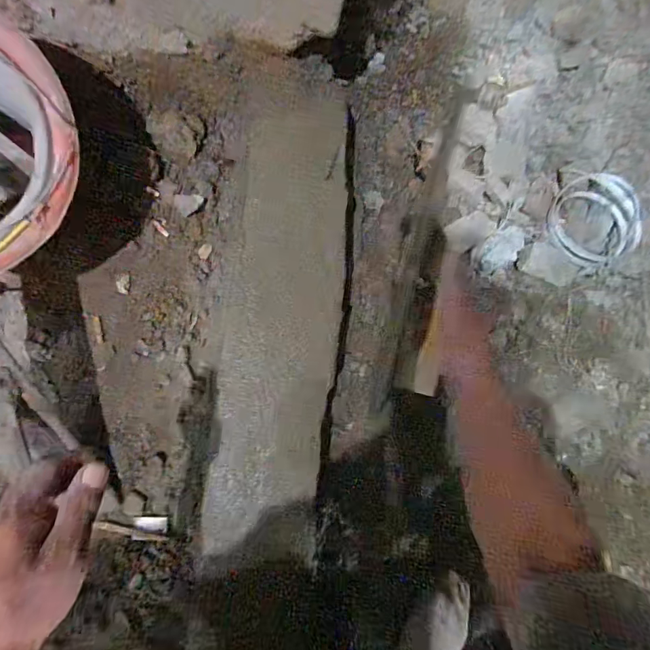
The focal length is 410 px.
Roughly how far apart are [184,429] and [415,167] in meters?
0.553

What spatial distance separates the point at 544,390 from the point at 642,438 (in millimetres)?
203

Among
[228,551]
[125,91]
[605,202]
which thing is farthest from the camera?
[605,202]

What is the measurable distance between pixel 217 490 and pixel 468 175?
23.65 inches

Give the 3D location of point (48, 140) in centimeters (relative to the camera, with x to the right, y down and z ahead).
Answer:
(-29.3, -19.4, 44.0)

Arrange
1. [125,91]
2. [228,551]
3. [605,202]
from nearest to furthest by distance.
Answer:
[228,551] → [125,91] → [605,202]

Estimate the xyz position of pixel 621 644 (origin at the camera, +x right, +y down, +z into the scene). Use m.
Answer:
(0.310, 0.336, 0.423)

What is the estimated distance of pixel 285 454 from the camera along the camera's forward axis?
0.512 m

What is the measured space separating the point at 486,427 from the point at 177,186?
61.1 cm

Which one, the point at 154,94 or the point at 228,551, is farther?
the point at 154,94

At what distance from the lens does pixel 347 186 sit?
0.563 m

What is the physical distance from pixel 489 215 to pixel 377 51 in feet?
1.050

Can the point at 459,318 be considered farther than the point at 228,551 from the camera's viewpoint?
Yes

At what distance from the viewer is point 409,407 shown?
0.641m

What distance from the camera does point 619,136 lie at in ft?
2.480

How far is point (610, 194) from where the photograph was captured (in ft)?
2.250

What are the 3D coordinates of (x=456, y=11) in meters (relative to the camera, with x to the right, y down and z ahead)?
(0.219, -0.522, 0.721)

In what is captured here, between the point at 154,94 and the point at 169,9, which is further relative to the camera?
the point at 154,94

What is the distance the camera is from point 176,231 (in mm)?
636

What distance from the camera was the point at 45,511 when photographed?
0.881ft

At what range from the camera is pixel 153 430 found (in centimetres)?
60.3

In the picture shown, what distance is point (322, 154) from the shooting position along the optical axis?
22.31 inches

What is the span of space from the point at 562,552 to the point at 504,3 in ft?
2.913
